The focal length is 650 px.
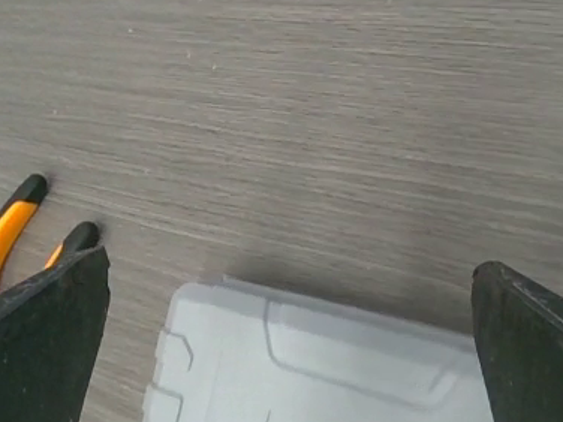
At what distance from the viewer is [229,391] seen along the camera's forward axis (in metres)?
0.286

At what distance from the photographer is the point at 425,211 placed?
1.016 feet

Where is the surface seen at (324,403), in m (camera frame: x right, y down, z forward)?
(0.018, 0.078, 0.266)

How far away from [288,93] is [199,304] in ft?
0.417

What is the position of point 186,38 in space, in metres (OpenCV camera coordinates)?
(-0.058, -0.105, 0.393)

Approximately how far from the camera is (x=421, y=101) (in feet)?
1.050

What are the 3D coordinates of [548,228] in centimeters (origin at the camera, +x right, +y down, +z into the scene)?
(11.9, 0.8, 28.4)

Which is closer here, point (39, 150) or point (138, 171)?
point (138, 171)

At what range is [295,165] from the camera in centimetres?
34.5

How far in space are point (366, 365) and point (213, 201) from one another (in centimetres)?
14.2

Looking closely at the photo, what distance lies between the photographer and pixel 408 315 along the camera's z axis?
0.305 m

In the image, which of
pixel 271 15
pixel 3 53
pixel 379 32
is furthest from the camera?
pixel 3 53

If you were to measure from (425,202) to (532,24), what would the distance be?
0.323 feet

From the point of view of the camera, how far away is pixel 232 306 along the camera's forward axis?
0.295 m

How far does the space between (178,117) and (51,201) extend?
10.6cm

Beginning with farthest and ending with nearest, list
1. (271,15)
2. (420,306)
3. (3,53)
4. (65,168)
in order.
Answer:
(3,53), (65,168), (271,15), (420,306)

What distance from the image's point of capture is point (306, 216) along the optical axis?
337mm

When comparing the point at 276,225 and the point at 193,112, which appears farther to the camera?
the point at 193,112

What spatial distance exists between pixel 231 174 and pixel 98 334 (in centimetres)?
22.1

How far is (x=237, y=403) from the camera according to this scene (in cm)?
28.3

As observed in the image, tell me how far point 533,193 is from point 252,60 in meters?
0.172

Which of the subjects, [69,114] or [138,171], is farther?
[69,114]

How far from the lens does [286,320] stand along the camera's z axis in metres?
0.282
